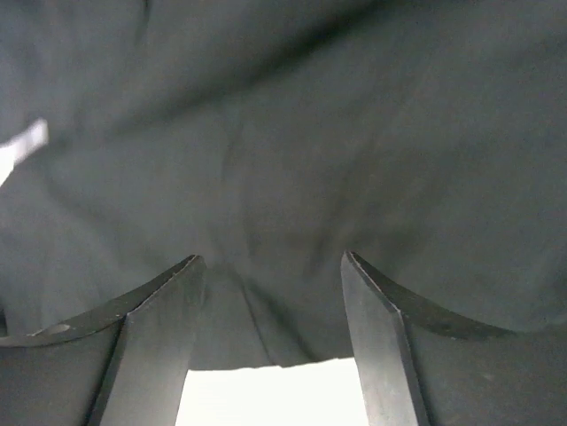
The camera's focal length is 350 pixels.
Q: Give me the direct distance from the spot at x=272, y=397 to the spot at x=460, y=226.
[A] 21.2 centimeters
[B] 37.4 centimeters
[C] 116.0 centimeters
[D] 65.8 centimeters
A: [A]
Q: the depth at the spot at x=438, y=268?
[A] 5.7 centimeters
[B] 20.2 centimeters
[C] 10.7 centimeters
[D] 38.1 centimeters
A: [B]
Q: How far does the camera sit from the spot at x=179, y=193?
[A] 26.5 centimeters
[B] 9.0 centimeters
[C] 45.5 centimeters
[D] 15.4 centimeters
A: [A]
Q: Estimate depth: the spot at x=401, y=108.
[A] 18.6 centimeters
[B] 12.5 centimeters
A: [A]
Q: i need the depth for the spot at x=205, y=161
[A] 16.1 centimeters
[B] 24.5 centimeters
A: [B]
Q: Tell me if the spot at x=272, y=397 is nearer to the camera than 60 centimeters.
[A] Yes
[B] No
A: [A]
